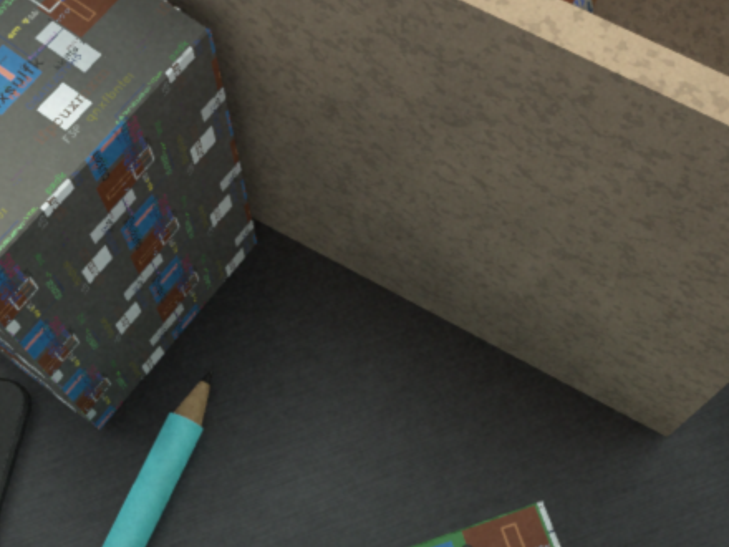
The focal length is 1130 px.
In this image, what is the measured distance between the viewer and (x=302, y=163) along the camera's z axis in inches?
16.14

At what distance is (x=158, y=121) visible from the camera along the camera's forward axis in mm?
339

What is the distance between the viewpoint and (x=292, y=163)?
41.5cm

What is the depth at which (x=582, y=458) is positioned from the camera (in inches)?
17.89

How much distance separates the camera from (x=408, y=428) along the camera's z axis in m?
0.458

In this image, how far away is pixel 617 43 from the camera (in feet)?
0.878

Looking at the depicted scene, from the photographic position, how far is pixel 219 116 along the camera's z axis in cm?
37.5
